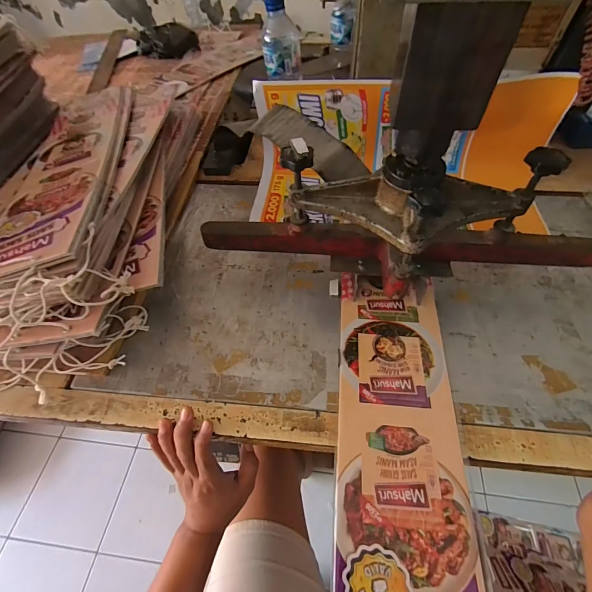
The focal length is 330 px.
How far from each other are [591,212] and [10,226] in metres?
0.86

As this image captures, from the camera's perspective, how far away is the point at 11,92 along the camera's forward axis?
2.135 feet

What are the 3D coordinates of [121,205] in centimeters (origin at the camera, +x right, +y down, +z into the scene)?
(-23.7, -12.3, 44.2)

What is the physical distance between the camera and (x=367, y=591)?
10.82 inches

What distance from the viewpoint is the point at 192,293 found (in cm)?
47.1

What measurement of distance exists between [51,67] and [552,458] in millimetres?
1504

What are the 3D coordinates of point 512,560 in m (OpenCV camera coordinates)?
(0.633, 0.773, 0.953)

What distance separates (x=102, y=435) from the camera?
1.22 metres

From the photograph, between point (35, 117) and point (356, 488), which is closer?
point (356, 488)

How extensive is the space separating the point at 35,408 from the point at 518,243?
23.72 inches

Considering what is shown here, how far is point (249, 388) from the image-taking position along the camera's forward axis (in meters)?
0.38

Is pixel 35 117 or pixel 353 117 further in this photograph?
pixel 35 117

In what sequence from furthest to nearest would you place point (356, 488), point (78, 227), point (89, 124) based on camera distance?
point (89, 124), point (78, 227), point (356, 488)

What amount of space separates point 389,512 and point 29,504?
138.9 centimetres

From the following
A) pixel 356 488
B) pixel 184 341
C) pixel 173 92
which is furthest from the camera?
pixel 173 92

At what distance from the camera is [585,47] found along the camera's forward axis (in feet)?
1.31

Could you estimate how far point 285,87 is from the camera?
54.0 centimetres

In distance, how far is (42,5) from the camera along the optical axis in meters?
1.52

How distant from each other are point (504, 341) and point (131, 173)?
57.2cm

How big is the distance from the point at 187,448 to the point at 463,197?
0.40 m

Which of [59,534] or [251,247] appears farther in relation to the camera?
[59,534]

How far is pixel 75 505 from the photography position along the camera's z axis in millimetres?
1115

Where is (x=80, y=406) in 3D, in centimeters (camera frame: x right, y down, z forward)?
(-25.1, 12.9, 37.9)
